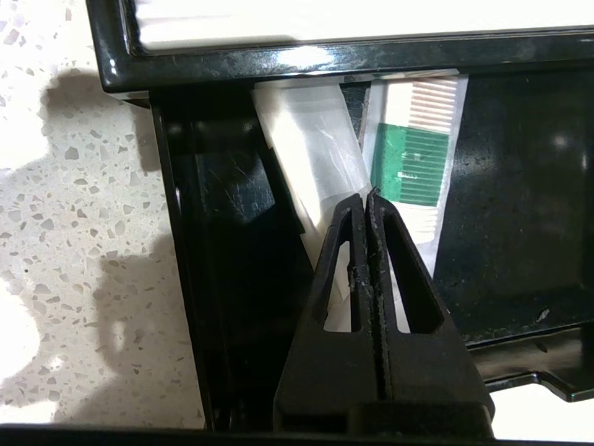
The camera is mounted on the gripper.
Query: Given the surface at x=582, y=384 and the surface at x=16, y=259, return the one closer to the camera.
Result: The surface at x=582, y=384 is closer to the camera.
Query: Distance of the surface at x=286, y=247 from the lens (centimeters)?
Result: Roughly 16.4 centimetres from the viewpoint.
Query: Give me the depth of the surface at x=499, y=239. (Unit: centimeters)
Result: Maybe 17.0 centimetres.
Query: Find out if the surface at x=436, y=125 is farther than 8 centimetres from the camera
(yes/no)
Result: yes
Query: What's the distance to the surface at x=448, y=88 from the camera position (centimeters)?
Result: About 14.8 centimetres from the camera.
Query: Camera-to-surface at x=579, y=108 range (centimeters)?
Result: Looks like 16.4 centimetres.
